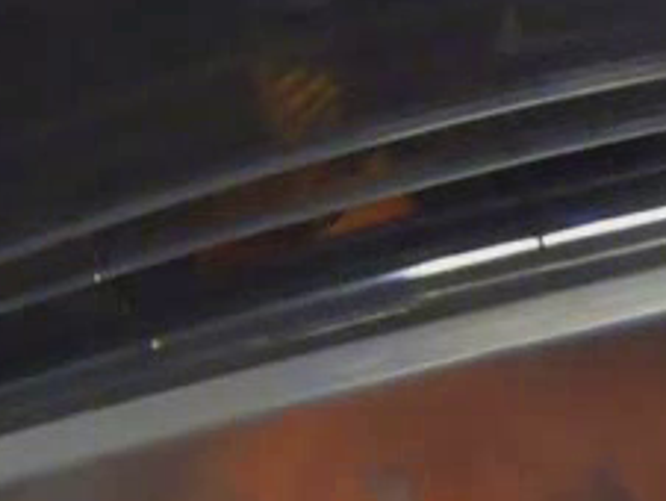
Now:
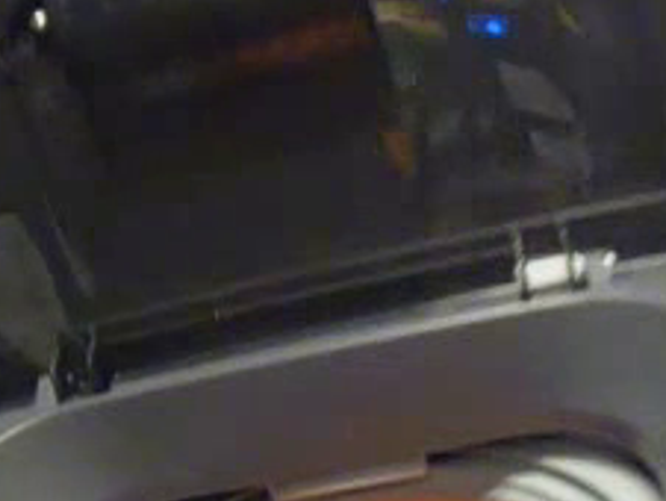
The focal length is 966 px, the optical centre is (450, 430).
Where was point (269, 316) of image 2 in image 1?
[240, 258]
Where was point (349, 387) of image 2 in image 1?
[475, 439]
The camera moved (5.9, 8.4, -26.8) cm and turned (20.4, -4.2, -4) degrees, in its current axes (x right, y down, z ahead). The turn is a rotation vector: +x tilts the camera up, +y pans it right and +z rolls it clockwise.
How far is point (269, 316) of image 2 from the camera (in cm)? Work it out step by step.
Same point in image 1: (240, 258)
Lens distortion: too large to triangulate
Depth by eye: about 43.8 cm
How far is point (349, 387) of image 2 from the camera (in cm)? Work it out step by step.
Same point in image 1: (475, 439)
Lens distortion: too large to triangulate
Depth by eye: about 42.7 cm
